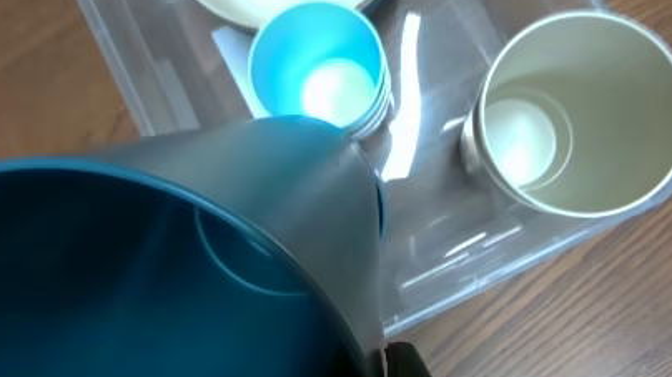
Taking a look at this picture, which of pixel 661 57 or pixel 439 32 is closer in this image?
pixel 661 57

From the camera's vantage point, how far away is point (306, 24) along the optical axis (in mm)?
328

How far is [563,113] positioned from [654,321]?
0.197 meters

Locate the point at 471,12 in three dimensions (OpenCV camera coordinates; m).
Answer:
(0.111, -0.144, 0.430)

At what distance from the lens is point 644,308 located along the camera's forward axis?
41.6cm

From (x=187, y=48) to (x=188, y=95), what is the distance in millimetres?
39

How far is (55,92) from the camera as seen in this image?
0.472 metres

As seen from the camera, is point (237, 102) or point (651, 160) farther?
point (237, 102)

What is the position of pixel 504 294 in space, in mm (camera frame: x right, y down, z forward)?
(137, 86, 429)

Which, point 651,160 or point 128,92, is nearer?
point 651,160

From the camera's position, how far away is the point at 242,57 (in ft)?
1.475

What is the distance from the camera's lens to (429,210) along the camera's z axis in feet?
1.425

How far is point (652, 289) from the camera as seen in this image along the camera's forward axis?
0.415m

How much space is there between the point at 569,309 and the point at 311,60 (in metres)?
0.281

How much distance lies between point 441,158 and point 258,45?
0.184 metres

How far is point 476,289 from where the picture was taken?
0.979 feet

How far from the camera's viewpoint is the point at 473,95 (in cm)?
43.0

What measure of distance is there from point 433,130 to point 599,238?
0.160 meters

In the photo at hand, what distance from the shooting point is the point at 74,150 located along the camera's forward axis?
469mm

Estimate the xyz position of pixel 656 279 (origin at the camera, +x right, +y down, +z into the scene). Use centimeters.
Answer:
(25.7, 7.4, 41.4)

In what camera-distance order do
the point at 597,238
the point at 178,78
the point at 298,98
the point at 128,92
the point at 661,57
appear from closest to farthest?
1. the point at 661,57
2. the point at 128,92
3. the point at 298,98
4. the point at 597,238
5. the point at 178,78

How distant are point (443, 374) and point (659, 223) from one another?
0.213 m

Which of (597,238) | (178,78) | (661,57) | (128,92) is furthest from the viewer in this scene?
(178,78)
